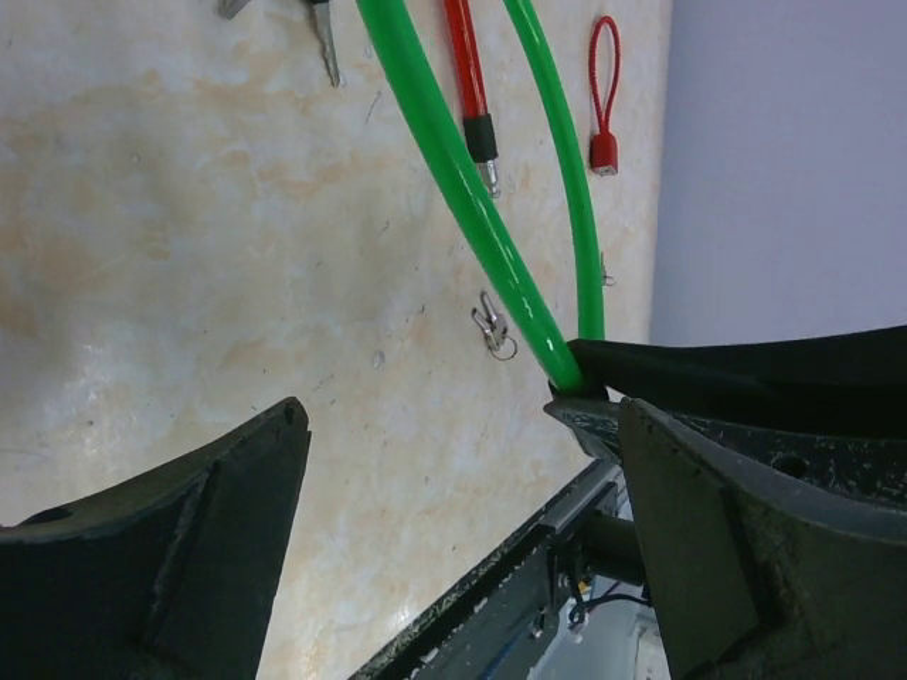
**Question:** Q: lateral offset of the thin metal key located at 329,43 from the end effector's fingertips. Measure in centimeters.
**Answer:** left by 5.7 centimeters

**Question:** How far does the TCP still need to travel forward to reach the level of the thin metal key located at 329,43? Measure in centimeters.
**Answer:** 15.8 centimeters

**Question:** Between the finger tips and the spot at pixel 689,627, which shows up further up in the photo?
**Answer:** the finger tips

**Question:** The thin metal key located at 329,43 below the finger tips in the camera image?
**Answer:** no

